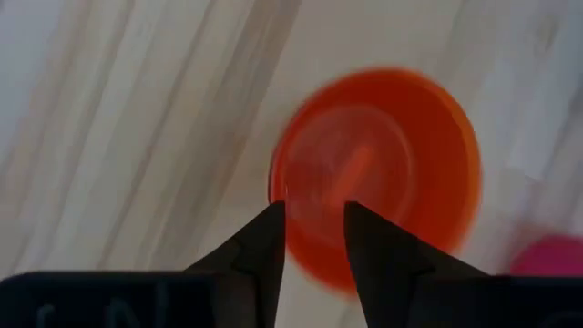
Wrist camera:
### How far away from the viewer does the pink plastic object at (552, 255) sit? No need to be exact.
25 cm

